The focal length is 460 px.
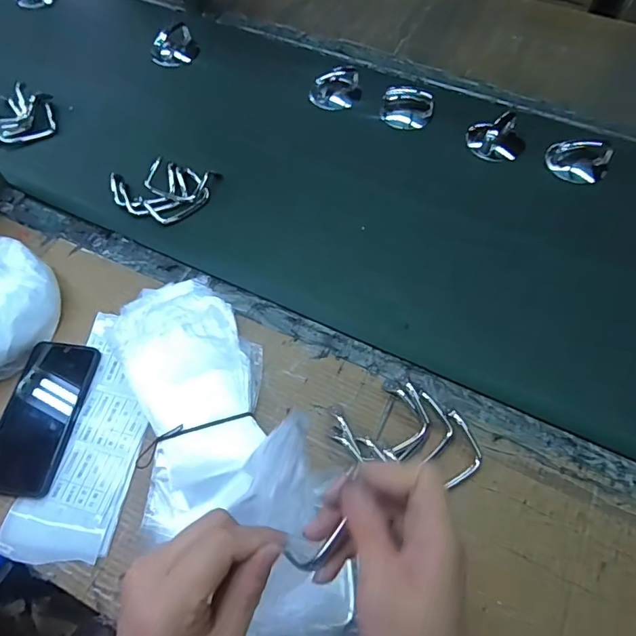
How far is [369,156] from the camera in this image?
74.0 centimetres

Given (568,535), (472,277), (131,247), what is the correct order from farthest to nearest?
(472,277) → (131,247) → (568,535)

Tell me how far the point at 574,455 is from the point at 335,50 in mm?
764

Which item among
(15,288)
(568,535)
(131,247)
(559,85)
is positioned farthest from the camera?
(559,85)

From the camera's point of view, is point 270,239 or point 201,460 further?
point 270,239

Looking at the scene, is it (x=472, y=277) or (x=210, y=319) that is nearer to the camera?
(x=210, y=319)

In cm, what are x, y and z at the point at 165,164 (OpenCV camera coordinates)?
(-22.4, -22.6, 67.7)

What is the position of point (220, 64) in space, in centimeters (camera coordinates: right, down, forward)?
(-17.5, -45.4, 82.2)

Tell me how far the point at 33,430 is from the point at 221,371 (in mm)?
206

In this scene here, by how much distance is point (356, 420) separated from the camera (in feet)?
1.65

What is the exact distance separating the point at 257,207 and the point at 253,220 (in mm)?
20

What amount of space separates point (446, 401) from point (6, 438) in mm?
474

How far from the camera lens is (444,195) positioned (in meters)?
0.71

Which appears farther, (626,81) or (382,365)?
(626,81)

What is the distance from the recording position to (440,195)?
712mm

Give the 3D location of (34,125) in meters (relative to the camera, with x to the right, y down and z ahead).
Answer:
(-0.454, -0.308, 0.737)

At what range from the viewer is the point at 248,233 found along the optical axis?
2.308 feet

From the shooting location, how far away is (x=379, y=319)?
720 millimetres

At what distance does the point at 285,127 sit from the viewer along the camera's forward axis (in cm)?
74.4

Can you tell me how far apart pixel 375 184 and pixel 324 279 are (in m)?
0.17

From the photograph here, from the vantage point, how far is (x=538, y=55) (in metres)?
0.83

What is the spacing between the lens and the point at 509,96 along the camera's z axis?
0.76 metres

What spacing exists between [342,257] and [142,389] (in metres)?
0.37
